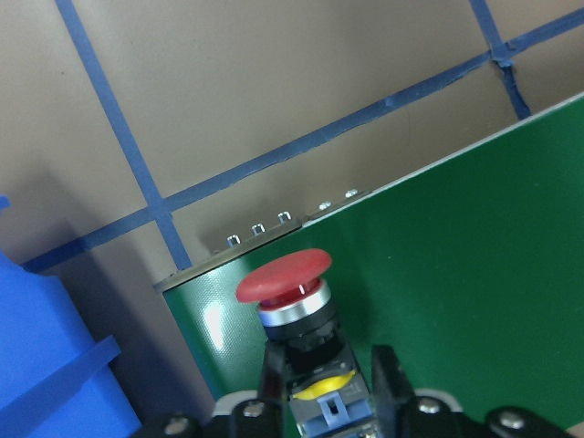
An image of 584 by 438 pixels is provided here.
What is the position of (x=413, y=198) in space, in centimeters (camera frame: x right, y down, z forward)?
(5.8, -1.1, 20.6)

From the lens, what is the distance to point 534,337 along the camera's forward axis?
0.207 metres

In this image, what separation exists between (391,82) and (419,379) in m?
0.179

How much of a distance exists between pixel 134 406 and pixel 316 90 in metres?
0.240

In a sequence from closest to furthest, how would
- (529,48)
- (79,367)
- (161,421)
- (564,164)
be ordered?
(161,421) < (564,164) < (79,367) < (529,48)

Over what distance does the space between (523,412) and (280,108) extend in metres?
0.218

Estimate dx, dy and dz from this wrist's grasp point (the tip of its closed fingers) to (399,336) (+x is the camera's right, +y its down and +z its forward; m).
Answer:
(0.039, -0.001, 0.047)

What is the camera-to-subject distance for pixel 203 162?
27.5cm

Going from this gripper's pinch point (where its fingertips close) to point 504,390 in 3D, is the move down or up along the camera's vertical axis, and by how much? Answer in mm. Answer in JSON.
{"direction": "down", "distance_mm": 26}

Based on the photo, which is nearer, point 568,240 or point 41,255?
point 568,240

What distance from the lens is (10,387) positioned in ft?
0.615

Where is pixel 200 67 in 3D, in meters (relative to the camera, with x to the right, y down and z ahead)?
(-0.061, -0.098, 0.273)

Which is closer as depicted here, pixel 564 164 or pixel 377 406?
pixel 377 406

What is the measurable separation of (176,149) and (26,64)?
0.112m

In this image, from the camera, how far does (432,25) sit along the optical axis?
272mm

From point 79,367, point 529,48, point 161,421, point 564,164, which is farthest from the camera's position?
point 529,48

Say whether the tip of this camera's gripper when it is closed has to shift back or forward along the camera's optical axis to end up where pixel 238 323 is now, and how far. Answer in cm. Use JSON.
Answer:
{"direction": "forward", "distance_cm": 4.9}

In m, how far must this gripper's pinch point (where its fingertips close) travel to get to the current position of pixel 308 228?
0.071

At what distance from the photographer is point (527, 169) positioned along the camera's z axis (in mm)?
206

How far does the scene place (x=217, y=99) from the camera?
274mm

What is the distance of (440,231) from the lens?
0.207m

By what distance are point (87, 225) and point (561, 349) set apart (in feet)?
0.924

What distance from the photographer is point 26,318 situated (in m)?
0.224

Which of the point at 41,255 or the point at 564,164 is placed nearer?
the point at 564,164

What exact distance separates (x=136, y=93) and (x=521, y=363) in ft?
0.888

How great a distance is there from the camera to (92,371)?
0.243 meters

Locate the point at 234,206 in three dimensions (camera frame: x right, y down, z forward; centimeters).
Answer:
(-3.9, -0.9, 27.6)
